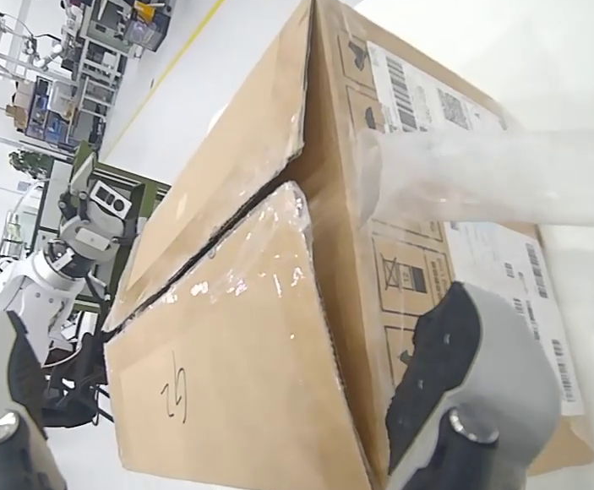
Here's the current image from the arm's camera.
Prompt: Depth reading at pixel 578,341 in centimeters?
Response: 23.3 cm

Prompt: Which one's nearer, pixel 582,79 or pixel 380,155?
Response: Pixel 380,155

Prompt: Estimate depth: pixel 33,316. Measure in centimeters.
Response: 46.9 cm

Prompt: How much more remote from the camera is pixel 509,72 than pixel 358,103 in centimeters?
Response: 13.0 cm

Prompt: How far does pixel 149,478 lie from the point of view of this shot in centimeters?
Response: 198.9 cm

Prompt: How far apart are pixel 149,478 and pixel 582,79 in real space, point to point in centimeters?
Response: 241.8 cm

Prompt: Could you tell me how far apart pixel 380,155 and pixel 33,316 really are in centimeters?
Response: 49.5 cm

